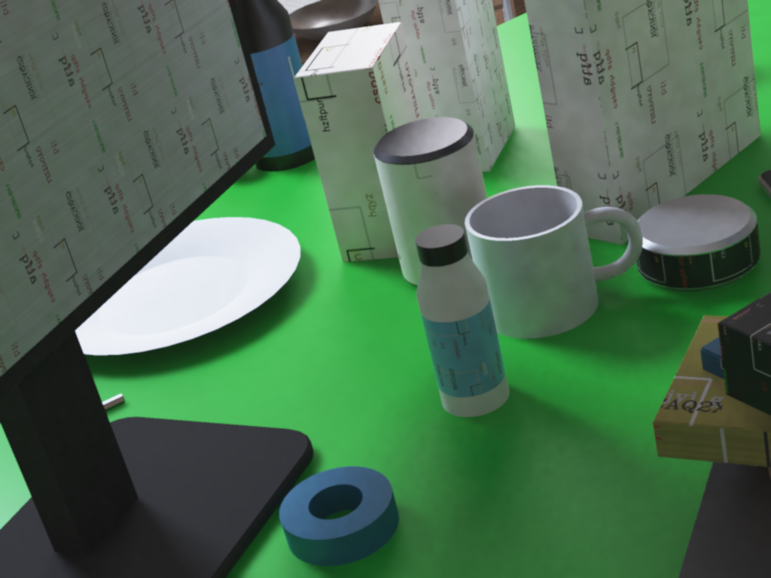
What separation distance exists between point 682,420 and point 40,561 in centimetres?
38.6

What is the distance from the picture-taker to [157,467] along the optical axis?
2.883ft

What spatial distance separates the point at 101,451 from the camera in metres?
0.821

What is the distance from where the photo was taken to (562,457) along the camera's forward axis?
81.1cm

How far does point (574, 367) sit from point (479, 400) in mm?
72

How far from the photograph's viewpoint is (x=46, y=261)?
75.9 cm

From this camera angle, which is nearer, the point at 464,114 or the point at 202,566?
the point at 202,566

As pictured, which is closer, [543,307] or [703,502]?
[703,502]

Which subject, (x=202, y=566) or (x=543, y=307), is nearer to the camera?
(x=202, y=566)

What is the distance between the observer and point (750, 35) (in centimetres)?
109.3

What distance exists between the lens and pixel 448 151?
97.1 cm

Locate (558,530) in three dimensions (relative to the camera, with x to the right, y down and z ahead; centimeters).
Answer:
(9.4, 13.2, 75.5)

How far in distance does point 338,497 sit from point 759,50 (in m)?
0.707

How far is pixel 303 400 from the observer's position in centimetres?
93.0

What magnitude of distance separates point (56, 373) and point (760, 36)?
2.702 feet

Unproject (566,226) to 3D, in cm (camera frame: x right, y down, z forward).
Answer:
(11.8, -4.1, 90.5)

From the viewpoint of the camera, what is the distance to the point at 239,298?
1.068 m
